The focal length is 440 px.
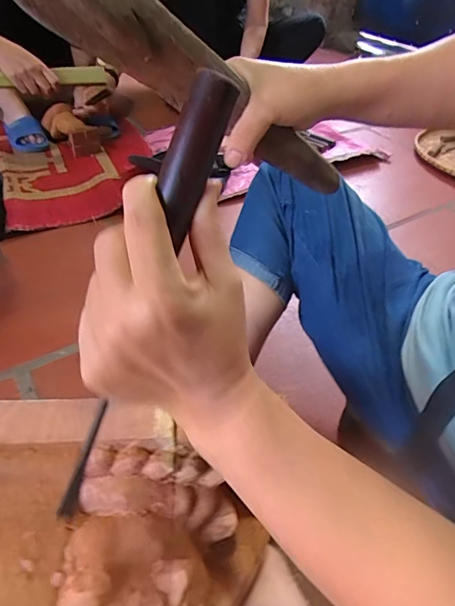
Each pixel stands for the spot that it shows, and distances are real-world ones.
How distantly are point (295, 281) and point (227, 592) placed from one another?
1.112 feet

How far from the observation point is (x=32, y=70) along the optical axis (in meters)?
0.93

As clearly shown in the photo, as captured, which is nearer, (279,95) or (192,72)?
(192,72)

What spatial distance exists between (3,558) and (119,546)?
0.236 ft

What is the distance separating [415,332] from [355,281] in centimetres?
11.8

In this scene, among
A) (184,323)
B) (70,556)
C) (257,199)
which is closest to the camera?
(184,323)

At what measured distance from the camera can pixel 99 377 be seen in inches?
8.56

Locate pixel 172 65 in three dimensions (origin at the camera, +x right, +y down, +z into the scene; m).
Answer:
(-0.035, -0.153, 0.272)

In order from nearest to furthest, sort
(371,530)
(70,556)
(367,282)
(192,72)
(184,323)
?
(184,323), (371,530), (192,72), (70,556), (367,282)

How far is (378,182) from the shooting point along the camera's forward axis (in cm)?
117.6

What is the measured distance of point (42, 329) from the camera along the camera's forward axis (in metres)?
0.71

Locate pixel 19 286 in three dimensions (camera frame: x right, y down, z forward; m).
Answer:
(-0.358, -0.032, 0.786)

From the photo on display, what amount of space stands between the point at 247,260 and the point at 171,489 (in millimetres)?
296

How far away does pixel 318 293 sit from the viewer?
20.86 inches

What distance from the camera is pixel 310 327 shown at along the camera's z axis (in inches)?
22.03

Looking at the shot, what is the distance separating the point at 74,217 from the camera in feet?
3.09

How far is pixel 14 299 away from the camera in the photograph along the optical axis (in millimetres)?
758

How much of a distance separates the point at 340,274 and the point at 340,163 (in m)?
0.79

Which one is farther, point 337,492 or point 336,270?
point 336,270

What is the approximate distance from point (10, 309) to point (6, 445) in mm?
458

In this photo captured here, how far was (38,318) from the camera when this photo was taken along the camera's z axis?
731mm

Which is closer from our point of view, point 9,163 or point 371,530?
point 371,530

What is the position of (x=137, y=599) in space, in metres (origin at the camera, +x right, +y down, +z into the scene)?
(-0.057, 0.191, 0.304)
